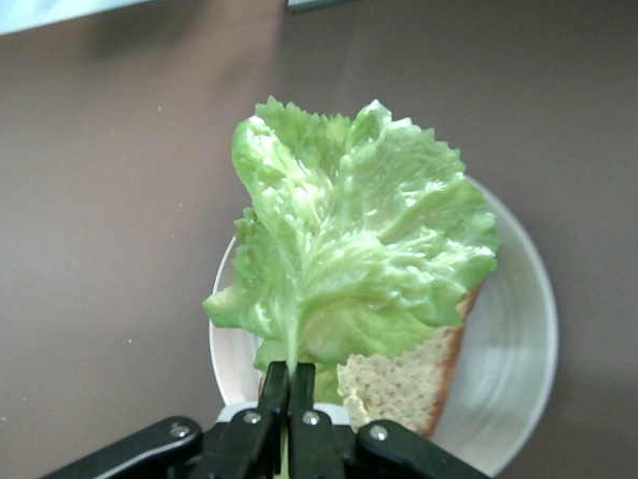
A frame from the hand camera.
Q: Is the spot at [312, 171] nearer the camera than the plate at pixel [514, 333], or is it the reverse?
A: the spot at [312, 171]
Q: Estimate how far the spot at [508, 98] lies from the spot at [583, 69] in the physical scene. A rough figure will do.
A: 0.04 m
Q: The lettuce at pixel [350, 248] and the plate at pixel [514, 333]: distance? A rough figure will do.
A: 0.13 m
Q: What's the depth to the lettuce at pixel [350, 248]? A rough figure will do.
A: 0.15 m
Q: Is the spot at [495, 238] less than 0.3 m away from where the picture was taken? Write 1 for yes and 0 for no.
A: 1
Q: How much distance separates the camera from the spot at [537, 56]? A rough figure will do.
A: 0.25 m
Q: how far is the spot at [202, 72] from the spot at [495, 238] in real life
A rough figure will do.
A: 0.29 m
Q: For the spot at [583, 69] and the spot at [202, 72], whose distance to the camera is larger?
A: the spot at [202, 72]
